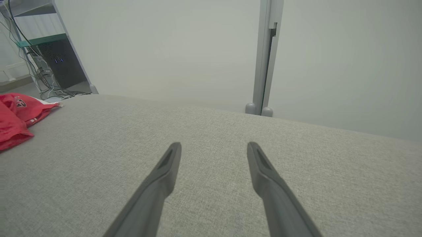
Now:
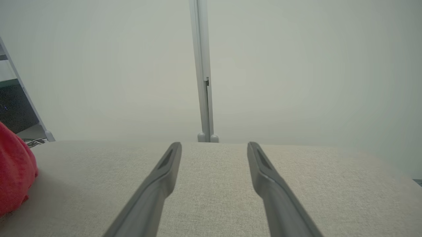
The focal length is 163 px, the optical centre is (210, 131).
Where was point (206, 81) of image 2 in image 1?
[272, 29]
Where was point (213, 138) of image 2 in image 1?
[266, 110]
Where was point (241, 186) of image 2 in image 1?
[352, 211]
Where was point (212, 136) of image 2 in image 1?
[265, 108]
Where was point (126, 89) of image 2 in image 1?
[167, 39]
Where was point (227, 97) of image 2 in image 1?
[299, 55]
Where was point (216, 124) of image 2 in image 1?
[274, 94]
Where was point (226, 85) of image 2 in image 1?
[301, 36]
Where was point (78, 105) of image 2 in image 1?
[118, 58]
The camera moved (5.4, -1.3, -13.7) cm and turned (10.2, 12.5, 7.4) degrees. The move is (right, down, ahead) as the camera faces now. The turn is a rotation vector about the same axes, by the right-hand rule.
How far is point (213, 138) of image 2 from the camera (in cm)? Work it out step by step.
Match in image 1: (266, 110)
Lens distortion: small
With the camera's turn undone = (266, 110) rotated by (-10.2, -12.5, -7.4) degrees = (227, 135)
Shift in x = 227 − 213 = 14 px
Pixels from centre = 227 − 210 = 17 px
Depth = (focal length × move right − pixels from centre × move ahead) / shift = (163 × 5.4 − 17 × (-13.7)) / 14 = (880.2 − (-232.9)) / 14 = 1113.1 / 14 = 79.5 cm
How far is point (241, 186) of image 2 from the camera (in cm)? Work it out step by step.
Match in image 1: (352, 211)
Lens distortion: too large to triangulate
Depth ≈ 29.4 cm
